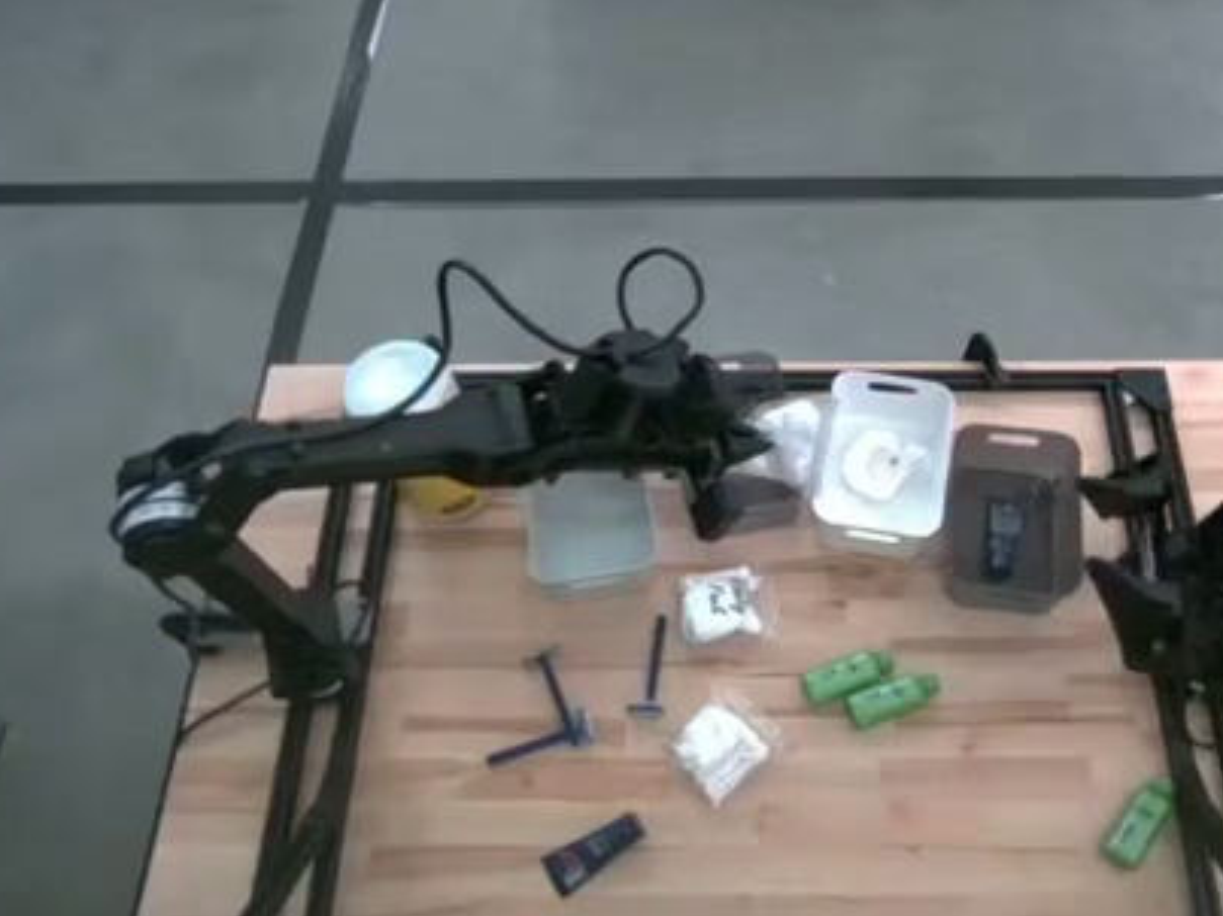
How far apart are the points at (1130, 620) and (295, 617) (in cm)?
72.0
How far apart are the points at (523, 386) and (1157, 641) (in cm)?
53.6
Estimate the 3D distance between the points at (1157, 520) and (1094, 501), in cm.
5.5
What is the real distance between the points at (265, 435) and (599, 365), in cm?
23.8
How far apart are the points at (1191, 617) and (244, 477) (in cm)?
69.2
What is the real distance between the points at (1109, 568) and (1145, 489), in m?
0.100
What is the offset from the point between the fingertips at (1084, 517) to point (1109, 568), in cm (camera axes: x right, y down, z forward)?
1.0, 3.9, -2.3
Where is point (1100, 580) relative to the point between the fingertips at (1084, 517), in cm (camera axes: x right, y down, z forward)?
0.8, 4.9, -1.1
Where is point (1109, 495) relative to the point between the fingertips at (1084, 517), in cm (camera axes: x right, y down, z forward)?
3.4, -1.7, 3.8
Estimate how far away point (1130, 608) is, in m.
0.765
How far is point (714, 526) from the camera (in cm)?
81.1
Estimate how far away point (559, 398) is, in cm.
75.2
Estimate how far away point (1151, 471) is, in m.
0.805
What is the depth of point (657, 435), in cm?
80.0
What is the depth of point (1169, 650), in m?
0.732
